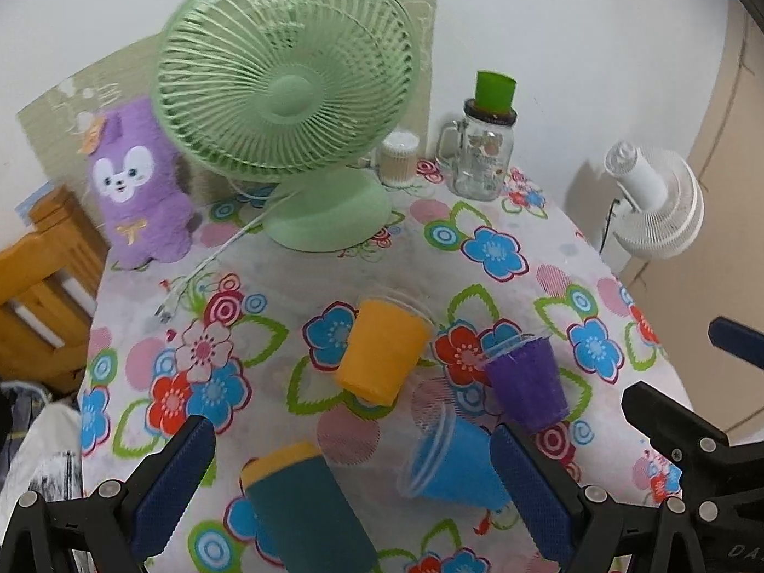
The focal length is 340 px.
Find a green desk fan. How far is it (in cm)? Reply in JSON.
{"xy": [292, 104], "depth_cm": 20.8}
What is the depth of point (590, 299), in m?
0.35
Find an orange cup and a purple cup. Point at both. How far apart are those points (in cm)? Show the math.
Orange cup: at (381, 348), depth ≈ 26.6 cm
Purple cup: at (526, 381), depth ≈ 24.1 cm
Offset across the image ≈ 12.0 cm
Depth offset = 26.6 − 24.1 = 2.5 cm
Total distance = √(offset across the image² + depth offset²) = √(12.0² + 2.5²) = 12.3 cm
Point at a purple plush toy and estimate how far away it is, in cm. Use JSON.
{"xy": [136, 187], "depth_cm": 32.6}
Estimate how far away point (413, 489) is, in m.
0.22
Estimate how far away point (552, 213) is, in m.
0.44
